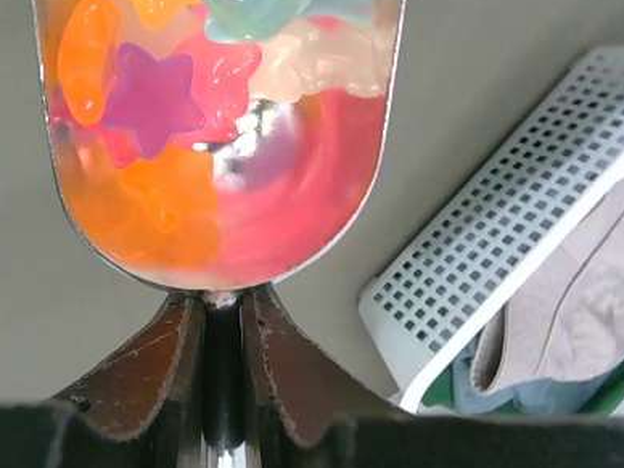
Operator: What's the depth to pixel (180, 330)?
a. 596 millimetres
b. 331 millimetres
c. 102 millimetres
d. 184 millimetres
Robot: c
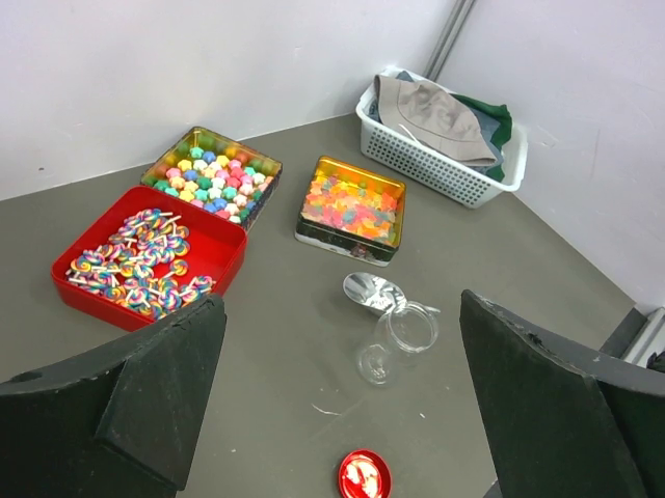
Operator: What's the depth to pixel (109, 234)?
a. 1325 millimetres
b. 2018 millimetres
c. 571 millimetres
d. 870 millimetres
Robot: c
